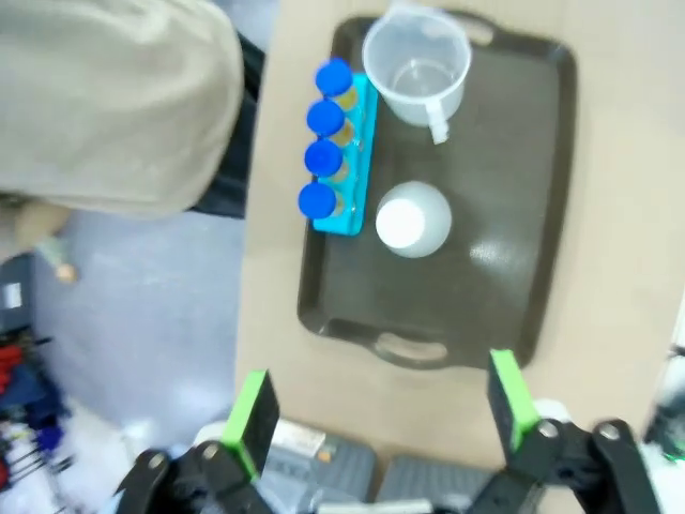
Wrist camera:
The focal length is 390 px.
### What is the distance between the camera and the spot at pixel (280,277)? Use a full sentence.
The image puts the spot at pixel (280,277) at a depth of 49.5cm.

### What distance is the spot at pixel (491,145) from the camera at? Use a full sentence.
The image puts the spot at pixel (491,145) at a depth of 40.5cm.

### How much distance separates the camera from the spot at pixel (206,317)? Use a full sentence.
In camera coordinates, the spot at pixel (206,317) has a depth of 162.2cm.

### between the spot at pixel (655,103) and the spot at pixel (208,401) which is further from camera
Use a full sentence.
Measured from the camera, the farther of the spot at pixel (655,103) and the spot at pixel (208,401) is the spot at pixel (208,401).

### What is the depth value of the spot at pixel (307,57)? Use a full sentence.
The estimated depth of the spot at pixel (307,57) from the camera is 44.6cm.

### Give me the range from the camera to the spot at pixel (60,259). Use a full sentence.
The spot at pixel (60,259) lies at roughly 172.9cm from the camera.

